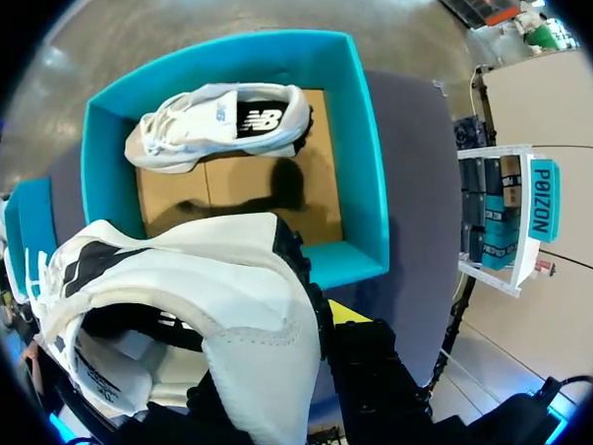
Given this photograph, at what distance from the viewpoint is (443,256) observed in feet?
1.277

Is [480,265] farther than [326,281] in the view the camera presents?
Yes

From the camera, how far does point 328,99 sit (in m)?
0.288

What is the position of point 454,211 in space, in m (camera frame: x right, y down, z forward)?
(0.365, -0.028, 0.377)

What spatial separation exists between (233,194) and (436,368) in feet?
8.682

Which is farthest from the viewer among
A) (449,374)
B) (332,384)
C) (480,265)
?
(449,374)

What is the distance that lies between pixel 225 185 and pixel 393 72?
40.8 centimetres

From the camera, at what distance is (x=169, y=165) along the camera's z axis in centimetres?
26.2

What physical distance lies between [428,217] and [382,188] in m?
0.250

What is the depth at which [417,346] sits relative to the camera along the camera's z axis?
0.427 m

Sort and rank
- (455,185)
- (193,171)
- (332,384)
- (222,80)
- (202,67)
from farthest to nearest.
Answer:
(332,384)
(455,185)
(193,171)
(222,80)
(202,67)

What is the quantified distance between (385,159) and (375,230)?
185mm

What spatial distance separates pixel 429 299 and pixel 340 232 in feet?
1.003

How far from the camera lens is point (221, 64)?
0.196 m

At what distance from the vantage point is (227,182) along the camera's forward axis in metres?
0.312

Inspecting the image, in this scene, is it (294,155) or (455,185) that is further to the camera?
(455,185)

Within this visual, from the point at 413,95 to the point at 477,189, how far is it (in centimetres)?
103.4

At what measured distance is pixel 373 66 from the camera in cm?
31.1

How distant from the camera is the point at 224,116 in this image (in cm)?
20.2

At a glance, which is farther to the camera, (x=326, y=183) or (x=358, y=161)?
(x=326, y=183)

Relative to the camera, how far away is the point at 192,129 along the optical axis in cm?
21.3

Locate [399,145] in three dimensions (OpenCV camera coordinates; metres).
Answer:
(0.195, -0.149, 0.340)

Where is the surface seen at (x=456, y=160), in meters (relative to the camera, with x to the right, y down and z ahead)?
(0.370, -0.146, 0.360)
